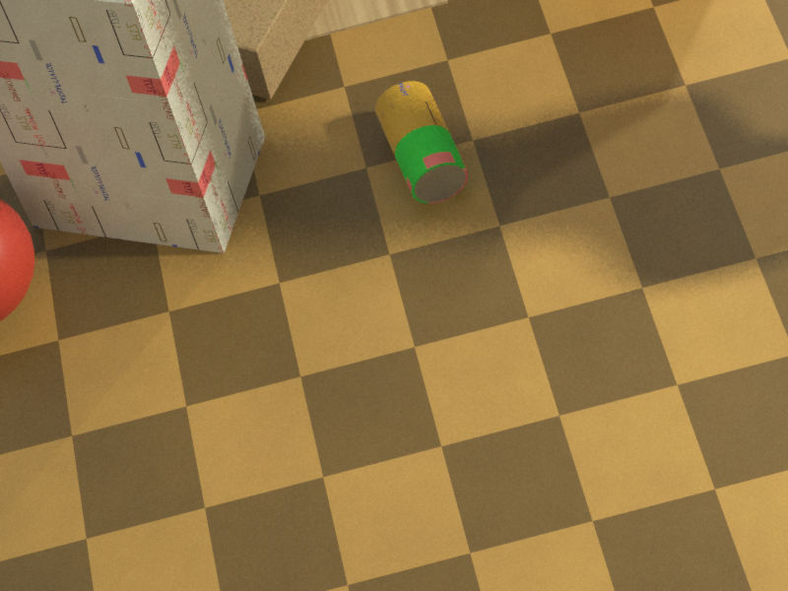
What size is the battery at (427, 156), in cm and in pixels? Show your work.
Actual span ≈ 5.5 cm
Edges: (395, 86), (447, 199)
Span in the image = √((447 - 395)² + (199 - 86)²) = 124 px
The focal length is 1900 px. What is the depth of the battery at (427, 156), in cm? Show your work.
Depth = focal length · actual span / span in the image = 1900 · 5.5 / 124 = 84.3 cm
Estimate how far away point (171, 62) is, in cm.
74.1
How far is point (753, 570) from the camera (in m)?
0.72
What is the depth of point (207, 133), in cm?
78.9
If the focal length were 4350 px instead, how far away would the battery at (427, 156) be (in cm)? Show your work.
Depth = focal length · actual span / span in the image = 4350 · 5.5 / 124 = 192.9 cm
